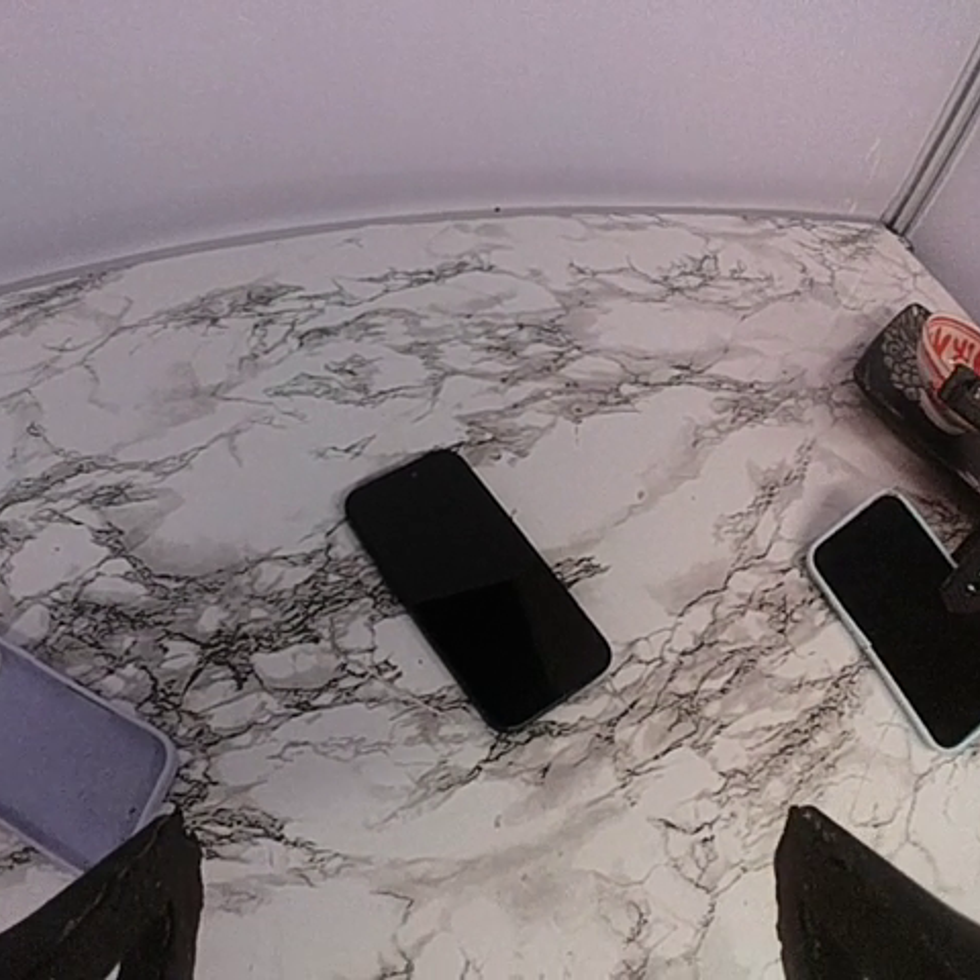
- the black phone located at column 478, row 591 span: 5.7 in.
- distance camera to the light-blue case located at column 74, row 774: 10.0 in.
